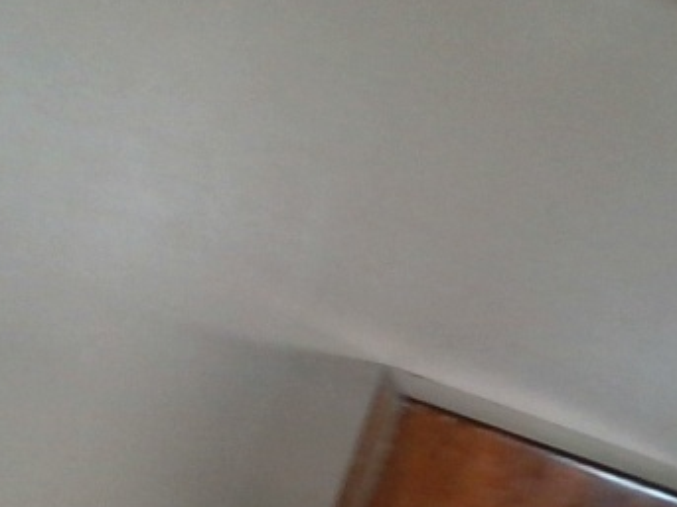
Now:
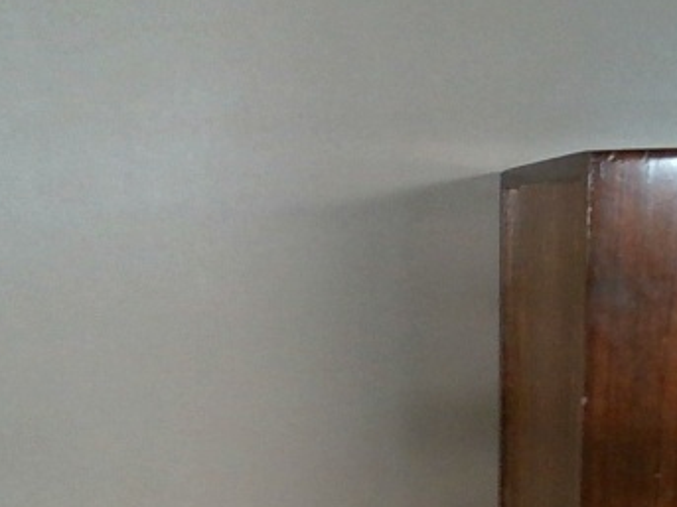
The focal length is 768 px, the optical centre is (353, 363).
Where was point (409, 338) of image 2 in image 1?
[253, 479]
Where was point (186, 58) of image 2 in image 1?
[153, 162]
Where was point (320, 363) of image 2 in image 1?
[164, 471]
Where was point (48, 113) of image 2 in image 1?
[13, 159]
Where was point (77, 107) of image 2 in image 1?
[41, 164]
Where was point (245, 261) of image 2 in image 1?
[134, 354]
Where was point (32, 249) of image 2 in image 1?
out of view
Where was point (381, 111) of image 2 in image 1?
[303, 273]
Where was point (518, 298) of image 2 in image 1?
[352, 485]
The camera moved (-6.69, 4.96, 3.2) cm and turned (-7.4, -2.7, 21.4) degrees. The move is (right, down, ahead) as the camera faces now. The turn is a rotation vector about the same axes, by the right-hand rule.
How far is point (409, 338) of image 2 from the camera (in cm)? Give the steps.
In image 1: (253, 479)
Lens distortion: small
Without the rotation = (253, 479) rotated by (7.4, 2.7, -21.4) degrees = (320, 402)
Disparity in x = 320 - 409 = -89 px
Pixels from centre = 320 - 353 = -33 px
Depth = (focal length * move right - pixels from centre * move ahead) / disparity = (768 * (-6.69) - (-33) * 3.2) / (-89) = (-5137.92 - (-105.6)) / (-89) = -5032.32 / (-89) = 56.5 cm
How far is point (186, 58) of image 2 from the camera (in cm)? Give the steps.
In image 1: (153, 162)
Lens distortion: small
Without the rotation = (153, 162) rotated by (7.4, 2.7, -21.4) degrees = (105, 142)
Disparity in y = 142 - 58 = 84 px
Pixels from centre = 142 - 363 = -221 px
Depth = (focal length * move down - pixels from centre * move ahead) / disparity = (768 * 4.96 - (-221) * 3.2) / 84 = (3809.28 - (-707.2)) / 84 = 4516.48 / 84 = 53.8 cm
